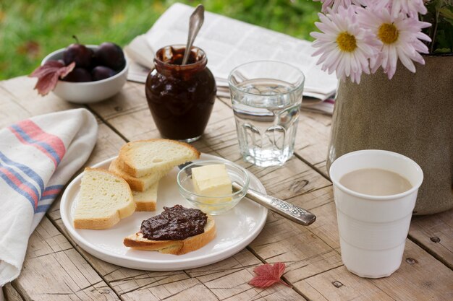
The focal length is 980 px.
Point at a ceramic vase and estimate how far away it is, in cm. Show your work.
Position in the image: (402, 124)
Opposite edges: (362, 76), (451, 206)
Apparent size = √((451 - 362)² + (206 - 76)²) = 158 px
True size ≈ 15.4 cm
Distance = focal length · true size / apparent size = 980 · 15.4 / 158 = 95.5 cm
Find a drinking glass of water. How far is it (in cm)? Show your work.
Position in the image: (266, 110)
Opposite edges: (265, 60), (266, 166)
Apparent size = √((266 - 265)² + (166 - 60)²) = 106 px
True size ≈ 12.0 cm
Distance = focal length · true size / apparent size = 980 · 12.0 / 106 = 110.9 cm
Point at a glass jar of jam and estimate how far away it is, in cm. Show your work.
Position in the image: (180, 93)
Opposite edges: (178, 45), (183, 140)
Apparent size = √((183 - 178)² + (140 - 45)²) = 95 px
True size ≈ 10.9 cm
Distance = focal length · true size / apparent size = 980 · 10.9 / 95 = 112.4 cm
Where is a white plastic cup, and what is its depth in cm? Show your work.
Position in the image: (374, 213)
Opposite edges: (370, 276), (377, 149)
Apparent size = √((377 - 370)² + (276 - 149)²) = 127 px
True size ≈ 11.7 cm
Distance = focal length · true size / apparent size = 980 · 11.7 / 127 = 90.3 cm
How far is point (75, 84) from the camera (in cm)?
121.0
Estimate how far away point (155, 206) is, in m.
1.014
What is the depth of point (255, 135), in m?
1.109
